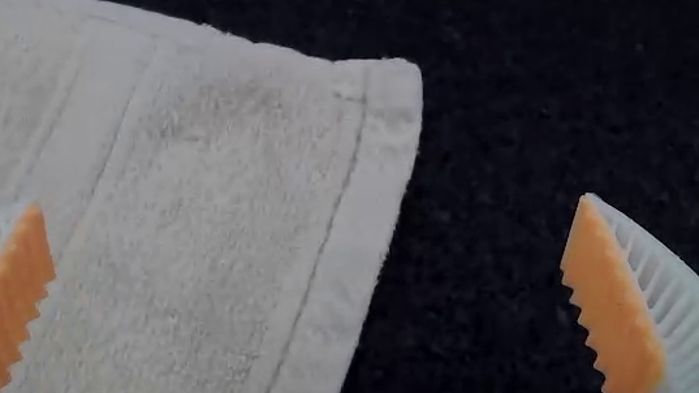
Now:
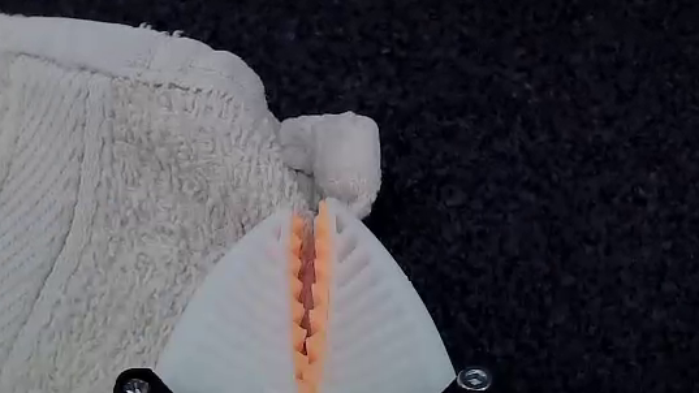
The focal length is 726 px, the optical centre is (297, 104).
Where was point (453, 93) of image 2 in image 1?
[399, 39]
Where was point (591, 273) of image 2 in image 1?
[505, 168]
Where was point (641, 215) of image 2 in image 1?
[543, 129]
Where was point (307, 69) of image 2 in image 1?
[292, 22]
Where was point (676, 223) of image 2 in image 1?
[573, 136]
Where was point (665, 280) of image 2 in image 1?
[566, 177]
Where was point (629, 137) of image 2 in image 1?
[534, 73]
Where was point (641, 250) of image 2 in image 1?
[544, 154]
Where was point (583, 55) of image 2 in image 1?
[499, 16]
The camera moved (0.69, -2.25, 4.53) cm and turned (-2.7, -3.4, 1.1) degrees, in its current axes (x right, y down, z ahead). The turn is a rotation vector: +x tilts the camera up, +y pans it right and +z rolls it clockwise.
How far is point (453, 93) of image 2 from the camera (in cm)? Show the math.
Match in image 1: (399, 39)
Lens distortion: small
With the camera's turn undone = (399, 39) rotated by (2.7, 3.4, -1.1) degrees = (442, 1)
Parallax in y = 1 - 93 = -92 px
Pixels from centre = 1 - 104 = -103 px
Depth = (focal length * move down - pixels from centre * move ahead) / parallax = (726 * (-2.25) - (-103) * 4.53) / (-92) = (-1633.5 - (-466.59)) / (-92) = -1166.91 / (-92) = 12.7 cm
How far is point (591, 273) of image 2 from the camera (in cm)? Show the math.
Match in image 1: (505, 168)
Lens distortion: too large to triangulate
Depth: about 10.9 cm
